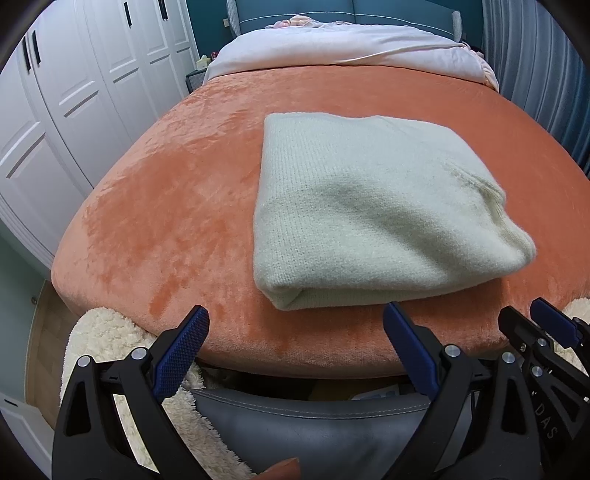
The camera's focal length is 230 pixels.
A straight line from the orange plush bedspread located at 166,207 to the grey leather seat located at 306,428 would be 295 millimeters long.
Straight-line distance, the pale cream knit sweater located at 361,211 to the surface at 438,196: 68 millimeters.
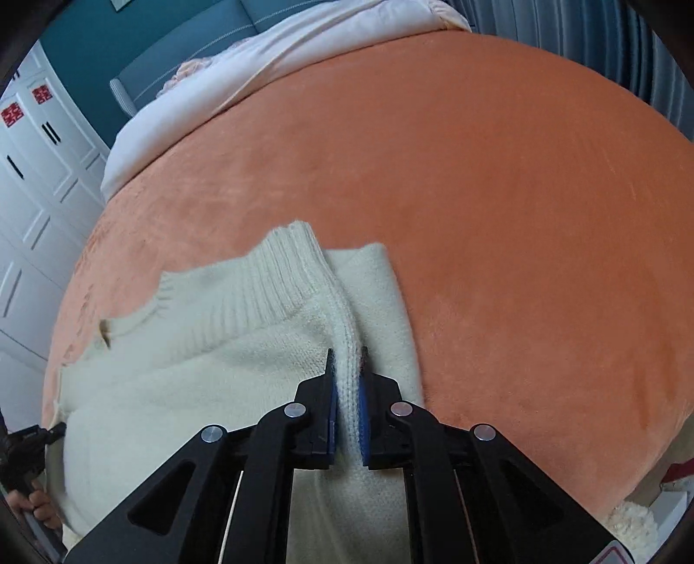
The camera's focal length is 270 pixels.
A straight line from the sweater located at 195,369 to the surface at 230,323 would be 41 millimeters long.
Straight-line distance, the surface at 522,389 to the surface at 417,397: 53 millimeters.
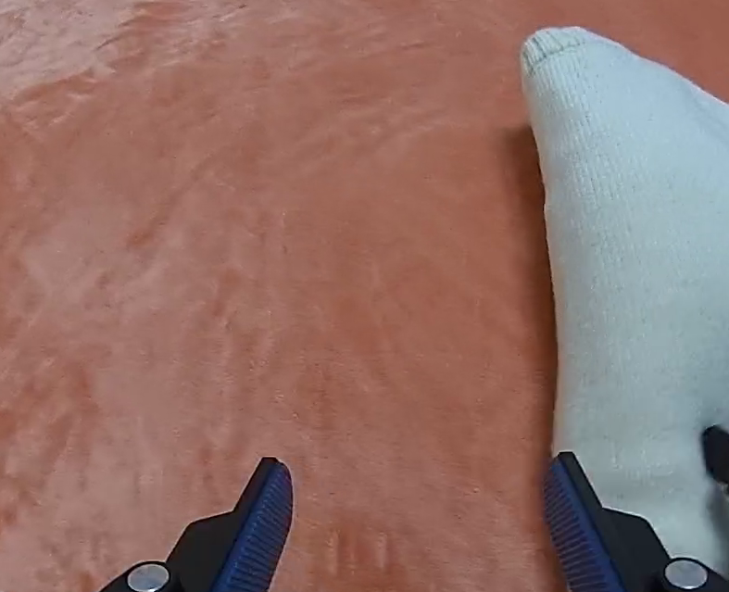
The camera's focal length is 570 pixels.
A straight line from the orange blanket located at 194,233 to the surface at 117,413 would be 100 millimeters long.
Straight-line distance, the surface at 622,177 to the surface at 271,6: 322 millimeters.
